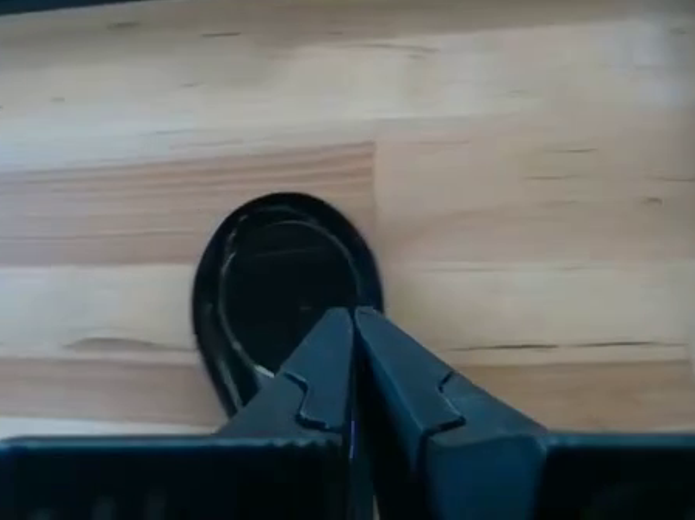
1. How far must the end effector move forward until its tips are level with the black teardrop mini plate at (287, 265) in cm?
Estimated 2.5 cm.
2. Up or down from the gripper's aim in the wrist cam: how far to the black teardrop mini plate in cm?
That's 0.4 cm up, gripper frame.
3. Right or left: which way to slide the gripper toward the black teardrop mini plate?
Pretty sure it's left.
